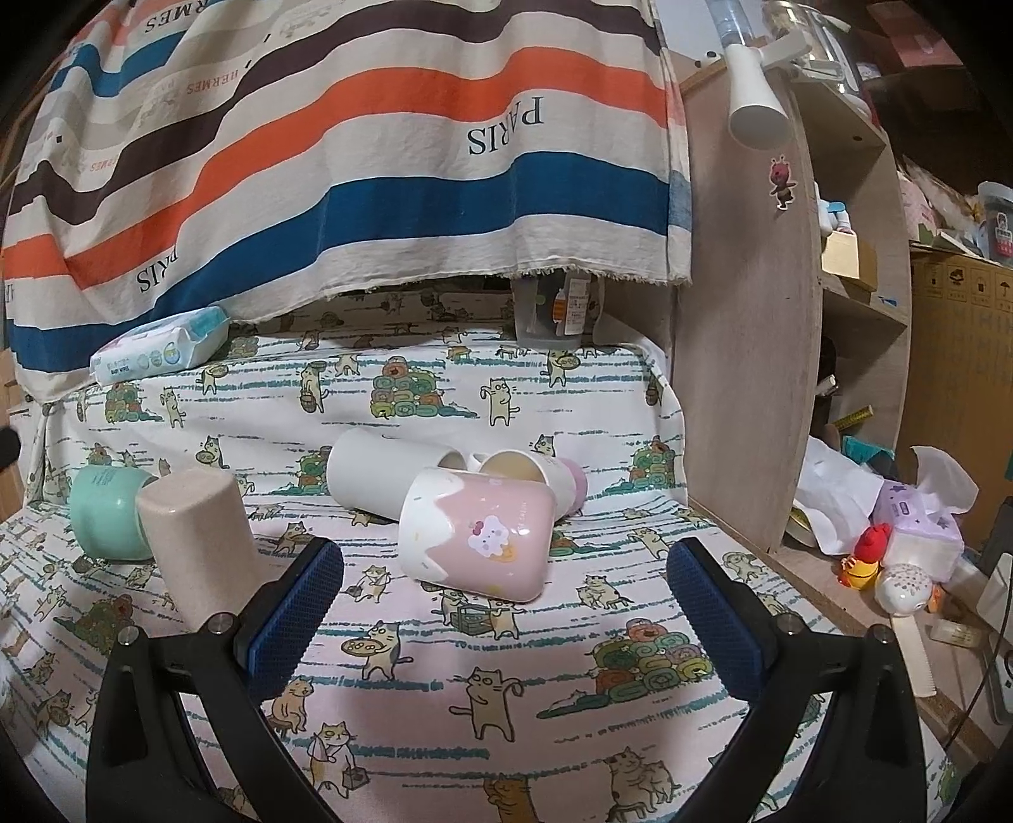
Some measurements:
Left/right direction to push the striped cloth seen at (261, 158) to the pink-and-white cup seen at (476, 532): right.
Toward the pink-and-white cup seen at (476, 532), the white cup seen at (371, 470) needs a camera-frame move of 0.101 m to the right, 0.025 m down and 0.102 m back.
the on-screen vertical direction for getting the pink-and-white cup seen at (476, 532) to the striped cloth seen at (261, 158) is up
